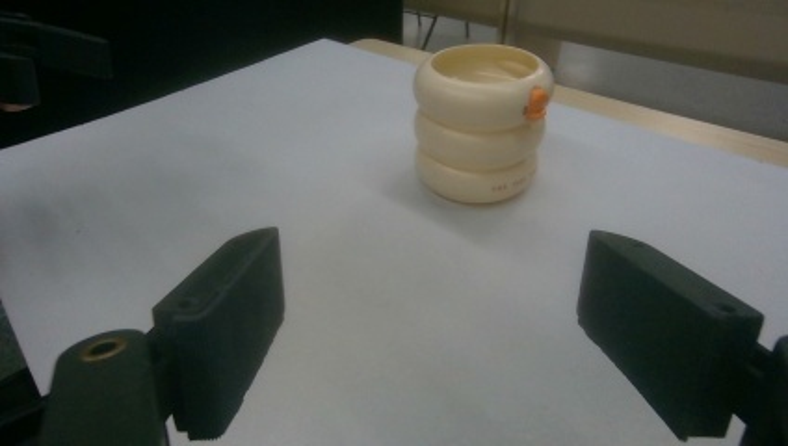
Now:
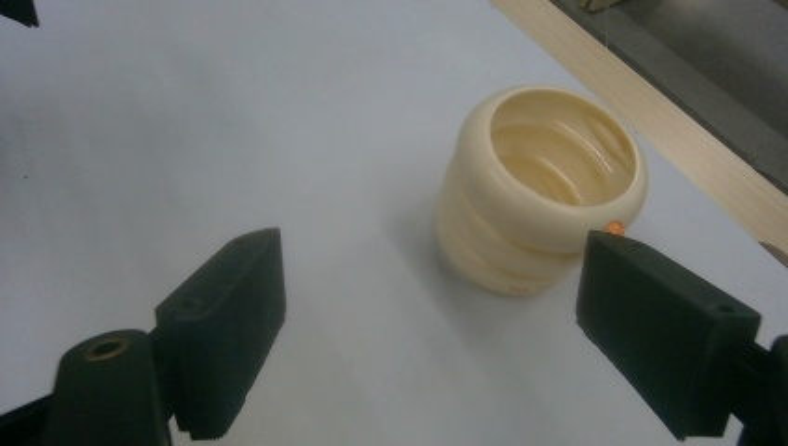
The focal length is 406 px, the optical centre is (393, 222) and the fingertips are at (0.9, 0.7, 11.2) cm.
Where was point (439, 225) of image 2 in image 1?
[421, 170]
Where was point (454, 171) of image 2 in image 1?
[418, 117]
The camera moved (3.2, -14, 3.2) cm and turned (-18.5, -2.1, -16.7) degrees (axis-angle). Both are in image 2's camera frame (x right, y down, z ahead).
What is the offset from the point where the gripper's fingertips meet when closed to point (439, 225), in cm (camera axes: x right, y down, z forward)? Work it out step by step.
Same point in image 1: (421, 170)
Lens distortion: small
Corrected for the turn = (421, 170) rotated by (18.5, 2.1, 16.7) degrees = (475, 41)
Shift in y = 41 − 225 = -184 px
Pixels from centre = 41 − 222 = -181 px
Depth = (focal length × move down − pixels from centre × move ahead) ÷ shift = (406 × (-14) − (-181) × 3.2) ÷ (-184) = (-5684 − (-579.2)) ÷ (-184) = -5104.8 ÷ (-184) = 27.7 cm
Right of the camera = (x − centre x) × depth ÷ focal length = (439 − 393) × 27.7 ÷ 406 = 3.1 cm
Down from the camera = (y − centre y) × depth ÷ focal length = (225 − 222) × 27.7 ÷ 406 = 0.2 cm
From the fingertips = (right, down, depth) − fingertips = (3.1, 0.2, 27.7) − (0.9, 0.7, 11.2) = (2.2, -0.5, 16.5) cm
Between the fingers? no
